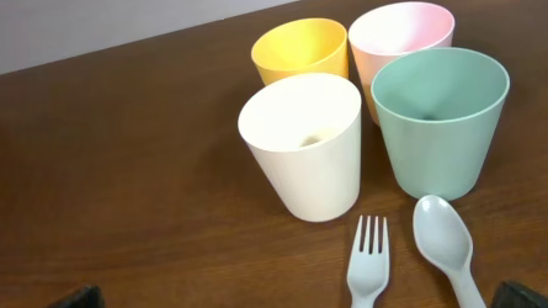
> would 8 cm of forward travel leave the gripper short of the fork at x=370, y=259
yes
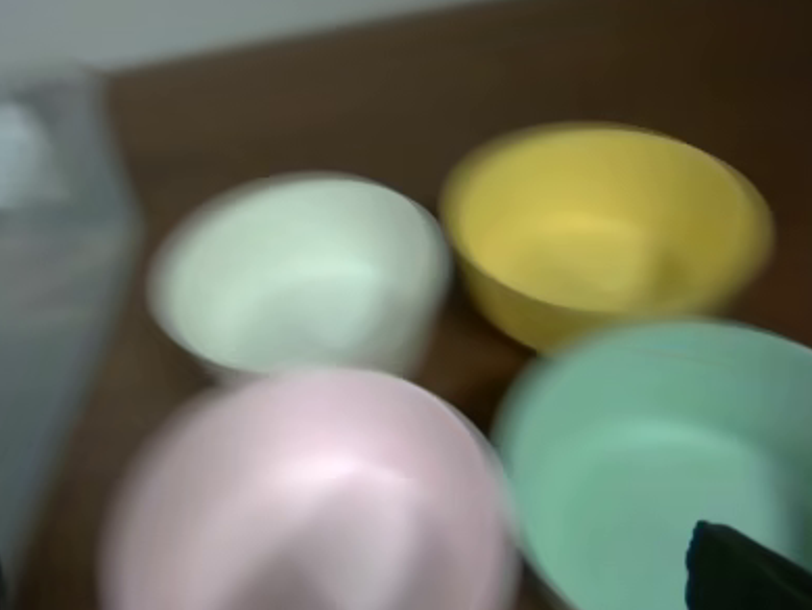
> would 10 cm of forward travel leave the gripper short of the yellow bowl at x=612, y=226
yes
